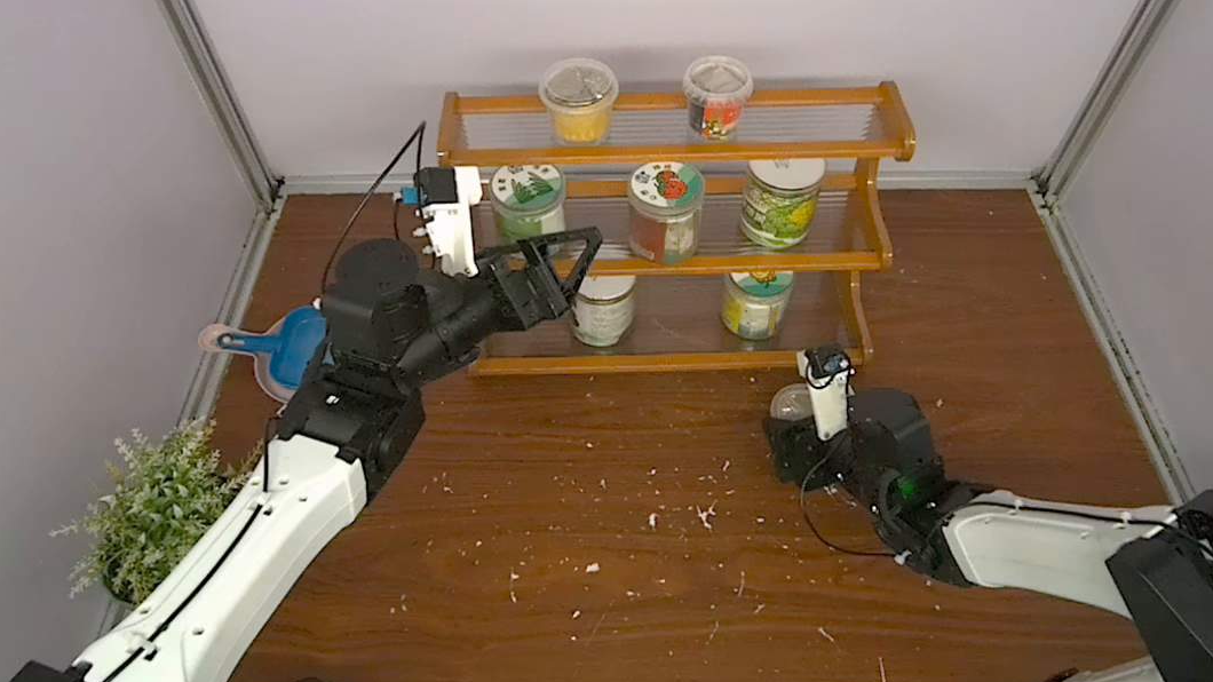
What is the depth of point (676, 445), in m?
0.967
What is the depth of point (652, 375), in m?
1.020
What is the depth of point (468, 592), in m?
0.863
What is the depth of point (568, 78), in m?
0.851
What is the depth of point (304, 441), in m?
0.553
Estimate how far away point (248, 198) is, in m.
1.264
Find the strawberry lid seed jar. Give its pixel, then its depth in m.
(666, 196), 0.888 m
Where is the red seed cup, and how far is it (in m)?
(716, 86), 0.841 m
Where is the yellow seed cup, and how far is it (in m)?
(578, 92), 0.837 m
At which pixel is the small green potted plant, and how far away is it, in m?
(155, 478), 0.757 m
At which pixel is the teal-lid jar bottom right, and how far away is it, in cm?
(754, 306), 99.4 cm
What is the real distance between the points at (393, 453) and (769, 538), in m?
0.485
